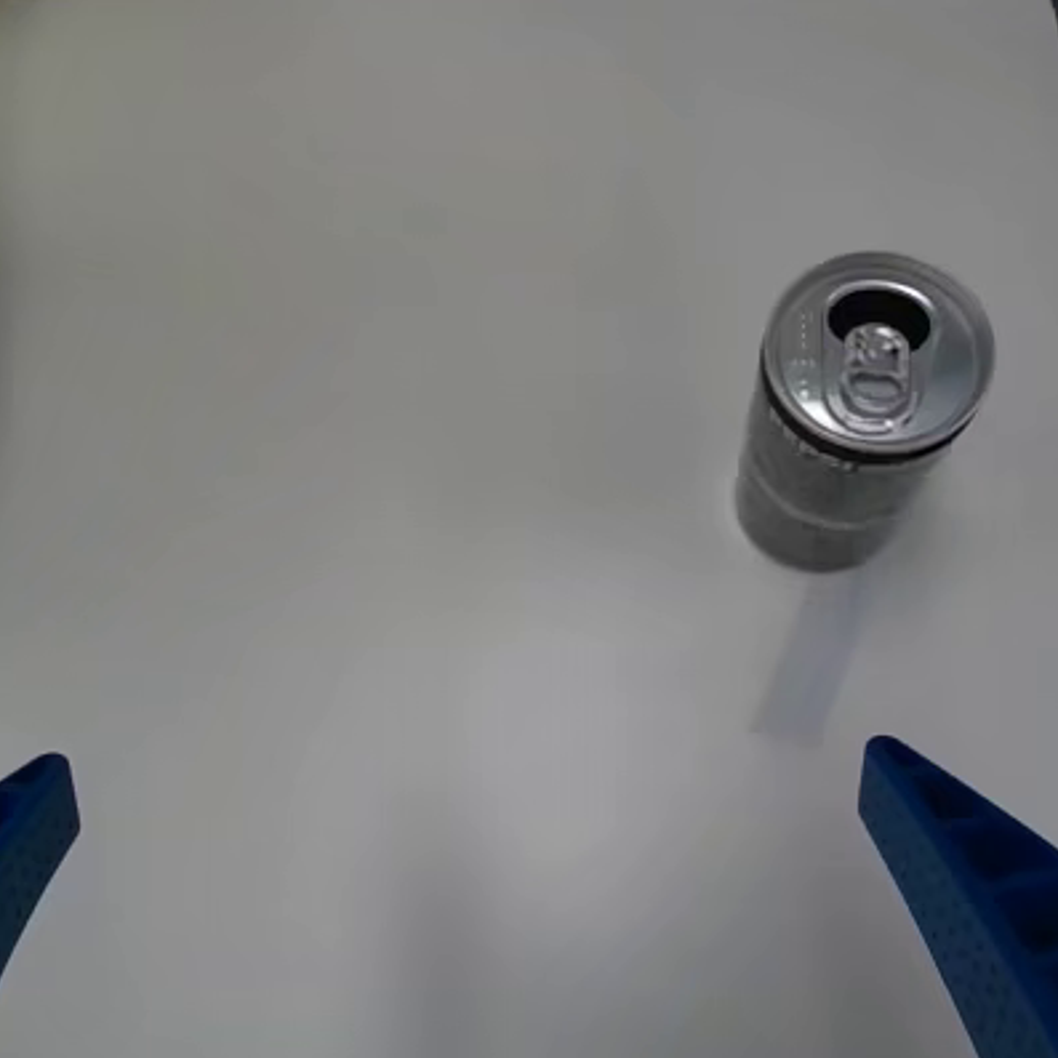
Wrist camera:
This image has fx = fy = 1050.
<question>How about the can at (856,385), does it exceed 6 centimetres across? True or false?</question>
<answer>False</answer>
<question>What's the distance to the can at (856,385) from the camera position? I need it in cm. A rough figure will do. Say it as you would aloud.</question>
<answer>Twenty-four centimetres</answer>
